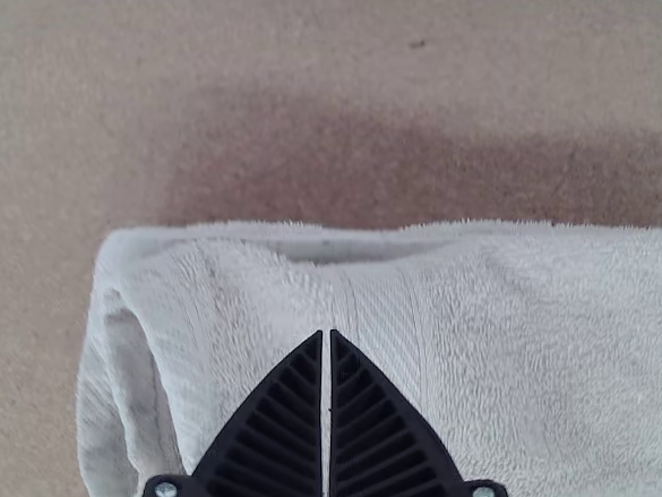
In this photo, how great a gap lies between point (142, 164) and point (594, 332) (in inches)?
6.90

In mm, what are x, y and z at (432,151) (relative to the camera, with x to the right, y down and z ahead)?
(37, -35, 220)

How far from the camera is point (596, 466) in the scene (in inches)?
7.33

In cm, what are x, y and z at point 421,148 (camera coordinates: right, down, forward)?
(3.2, -3.6, 22.1)

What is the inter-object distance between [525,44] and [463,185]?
0.217 feet

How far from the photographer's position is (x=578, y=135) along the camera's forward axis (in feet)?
0.718

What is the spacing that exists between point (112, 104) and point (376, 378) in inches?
6.56

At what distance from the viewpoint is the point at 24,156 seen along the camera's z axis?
0.230 meters

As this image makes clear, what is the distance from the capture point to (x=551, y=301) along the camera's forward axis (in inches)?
7.67

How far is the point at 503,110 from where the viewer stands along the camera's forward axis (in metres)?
0.221

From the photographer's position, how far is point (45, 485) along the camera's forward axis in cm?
21.5

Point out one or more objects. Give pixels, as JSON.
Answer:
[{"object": "towel", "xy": [508, 337]}]

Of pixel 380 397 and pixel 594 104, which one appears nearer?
pixel 380 397

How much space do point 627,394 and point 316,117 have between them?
0.151 metres

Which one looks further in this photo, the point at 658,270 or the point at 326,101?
the point at 326,101

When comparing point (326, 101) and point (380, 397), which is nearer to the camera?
point (380, 397)

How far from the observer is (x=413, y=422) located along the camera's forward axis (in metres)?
0.111

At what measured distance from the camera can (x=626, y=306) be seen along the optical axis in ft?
0.642
